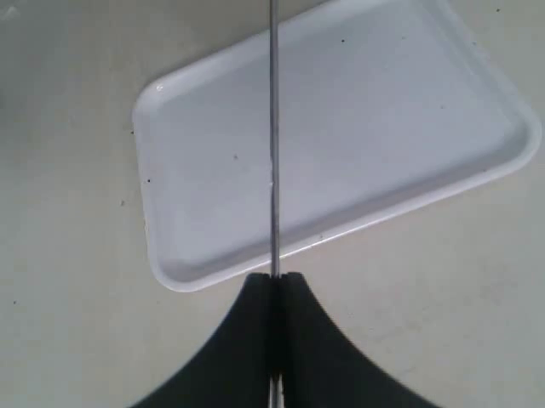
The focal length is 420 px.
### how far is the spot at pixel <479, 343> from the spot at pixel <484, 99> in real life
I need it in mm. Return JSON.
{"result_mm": 153}

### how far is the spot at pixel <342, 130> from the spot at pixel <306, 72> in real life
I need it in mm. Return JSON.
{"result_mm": 64}

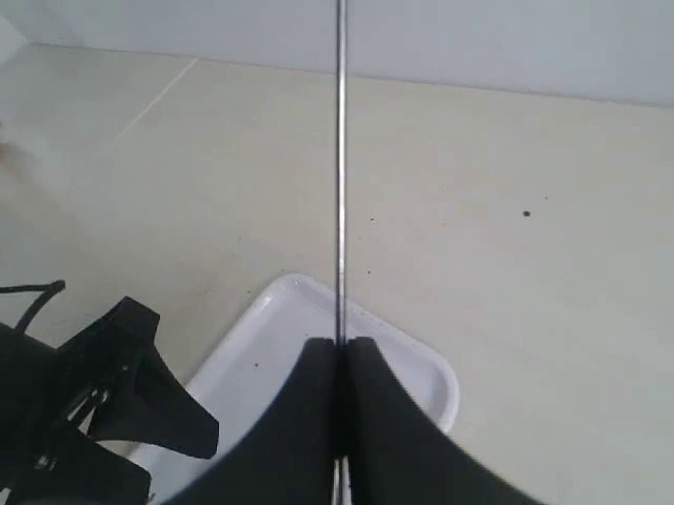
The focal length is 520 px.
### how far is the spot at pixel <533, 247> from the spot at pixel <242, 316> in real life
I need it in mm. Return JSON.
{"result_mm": 227}

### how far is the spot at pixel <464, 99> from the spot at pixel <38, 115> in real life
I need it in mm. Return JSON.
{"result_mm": 999}

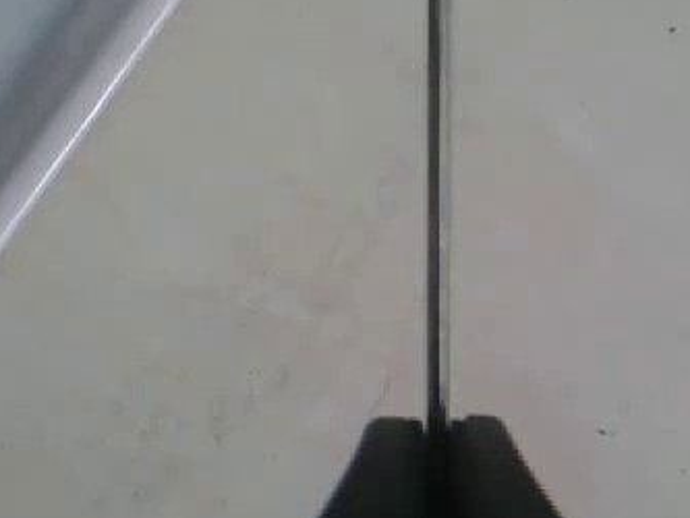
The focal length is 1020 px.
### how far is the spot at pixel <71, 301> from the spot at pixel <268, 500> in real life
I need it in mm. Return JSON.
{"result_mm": 57}

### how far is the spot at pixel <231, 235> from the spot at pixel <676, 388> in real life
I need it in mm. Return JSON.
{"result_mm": 98}

